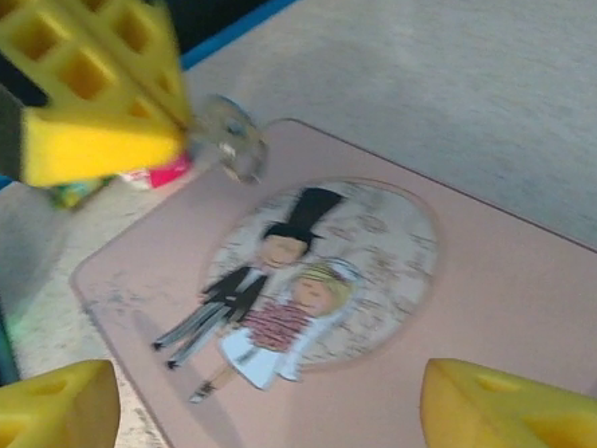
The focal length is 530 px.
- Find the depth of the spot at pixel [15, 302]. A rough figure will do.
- 17 inches
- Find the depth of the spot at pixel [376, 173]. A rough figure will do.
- 11 inches
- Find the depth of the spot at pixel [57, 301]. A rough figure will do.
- 17 inches
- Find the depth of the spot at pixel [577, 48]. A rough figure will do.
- 18 inches
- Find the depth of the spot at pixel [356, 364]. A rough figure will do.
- 8 inches
